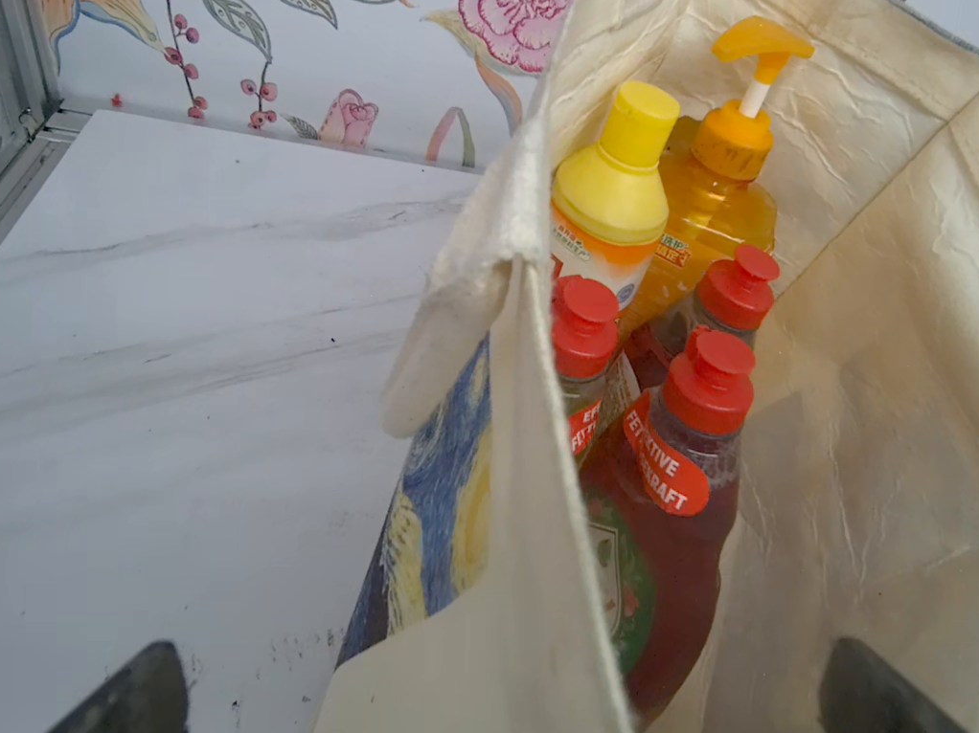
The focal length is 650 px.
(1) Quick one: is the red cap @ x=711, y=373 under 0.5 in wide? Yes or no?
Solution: no
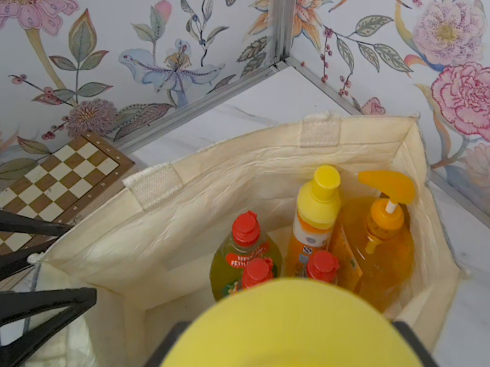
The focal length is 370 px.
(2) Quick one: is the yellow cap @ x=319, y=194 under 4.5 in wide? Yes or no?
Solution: yes
